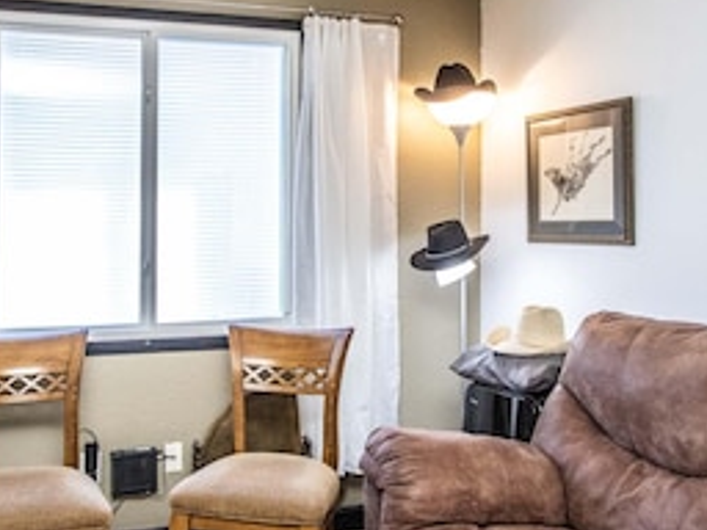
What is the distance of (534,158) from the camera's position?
3.89 meters

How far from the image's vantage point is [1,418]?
3.78 meters

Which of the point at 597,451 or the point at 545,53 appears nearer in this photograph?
the point at 597,451

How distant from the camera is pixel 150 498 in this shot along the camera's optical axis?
397 cm

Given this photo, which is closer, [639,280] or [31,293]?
[639,280]

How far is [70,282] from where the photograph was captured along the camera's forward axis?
393cm

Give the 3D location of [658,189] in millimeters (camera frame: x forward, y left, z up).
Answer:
(3145, -1061, 263)

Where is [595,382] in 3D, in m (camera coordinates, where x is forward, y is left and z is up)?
(2.76, -0.74, -0.36)

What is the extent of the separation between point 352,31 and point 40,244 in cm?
156

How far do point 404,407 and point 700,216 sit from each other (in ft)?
5.91

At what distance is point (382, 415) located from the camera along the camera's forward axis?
413 cm

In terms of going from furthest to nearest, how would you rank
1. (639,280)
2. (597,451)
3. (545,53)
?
(545,53)
(639,280)
(597,451)

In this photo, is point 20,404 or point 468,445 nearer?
point 468,445

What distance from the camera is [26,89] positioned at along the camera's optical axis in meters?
3.88

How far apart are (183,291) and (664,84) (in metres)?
2.13

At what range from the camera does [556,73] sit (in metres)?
3.76

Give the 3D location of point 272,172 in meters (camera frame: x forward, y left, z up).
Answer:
(4.14, 0.34, 0.40)

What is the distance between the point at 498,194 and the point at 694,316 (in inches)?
55.9

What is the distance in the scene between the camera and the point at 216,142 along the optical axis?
4080 mm

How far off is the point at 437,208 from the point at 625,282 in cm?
121

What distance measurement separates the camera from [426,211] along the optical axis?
14.1 ft

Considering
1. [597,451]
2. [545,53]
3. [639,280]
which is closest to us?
[597,451]

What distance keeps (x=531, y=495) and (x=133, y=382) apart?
6.19 ft
